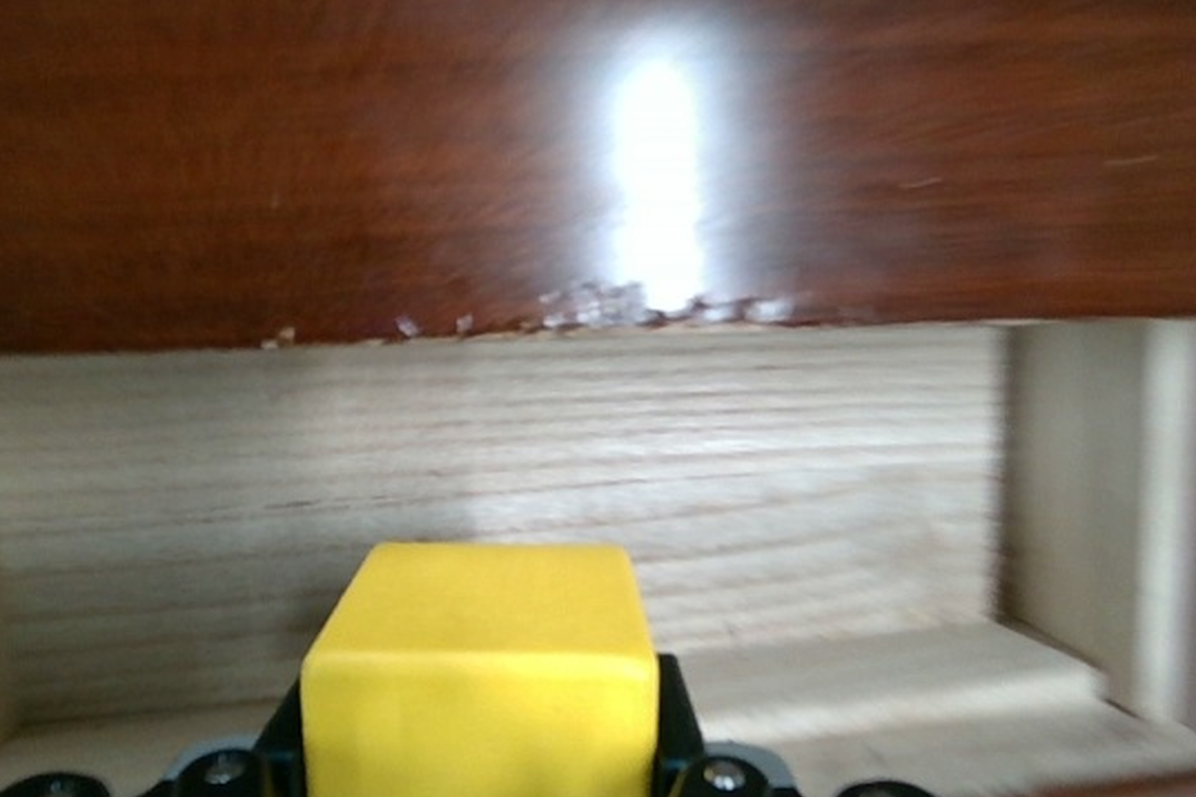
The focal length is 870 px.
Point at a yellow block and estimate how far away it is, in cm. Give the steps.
Pixel: (479, 677)
Endpoints: (304, 730), (655, 730)
Apparent span = 655 − 304 = 351 px
True span ≈ 4.9 cm
Depth = focal length × true span ÷ apparent span = 870 × 4.9 ÷ 351 = 12.1 cm
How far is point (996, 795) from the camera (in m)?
0.203
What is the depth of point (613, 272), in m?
0.159
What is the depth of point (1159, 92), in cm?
17.3
